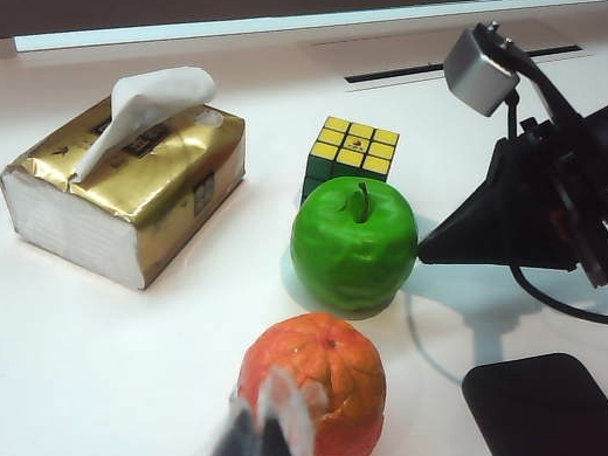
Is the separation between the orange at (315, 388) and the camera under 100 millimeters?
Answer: no
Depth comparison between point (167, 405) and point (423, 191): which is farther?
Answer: point (423, 191)
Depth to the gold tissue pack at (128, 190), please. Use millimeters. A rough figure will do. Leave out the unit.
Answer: 313
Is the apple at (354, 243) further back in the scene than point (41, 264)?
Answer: no
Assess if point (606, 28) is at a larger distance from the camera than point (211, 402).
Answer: yes
